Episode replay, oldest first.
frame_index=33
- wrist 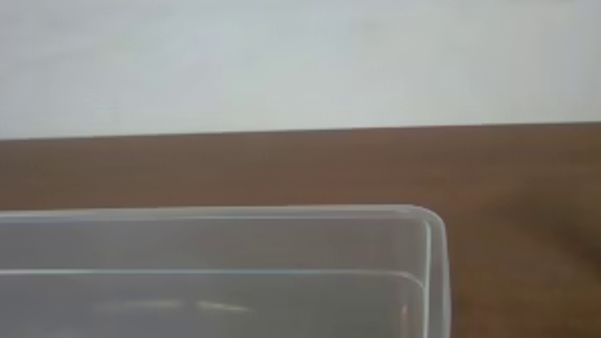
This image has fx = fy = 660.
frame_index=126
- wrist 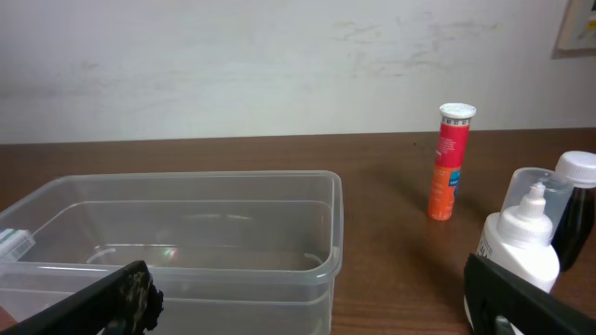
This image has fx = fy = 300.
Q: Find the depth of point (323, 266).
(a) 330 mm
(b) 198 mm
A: b
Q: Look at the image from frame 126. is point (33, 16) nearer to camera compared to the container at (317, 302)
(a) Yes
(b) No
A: b
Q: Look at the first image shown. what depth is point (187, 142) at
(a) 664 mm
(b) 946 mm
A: a
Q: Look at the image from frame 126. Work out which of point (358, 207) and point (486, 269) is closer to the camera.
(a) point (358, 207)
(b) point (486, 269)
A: b
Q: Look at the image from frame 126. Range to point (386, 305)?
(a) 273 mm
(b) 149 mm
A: a
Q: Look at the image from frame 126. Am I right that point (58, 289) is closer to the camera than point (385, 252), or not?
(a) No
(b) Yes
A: b
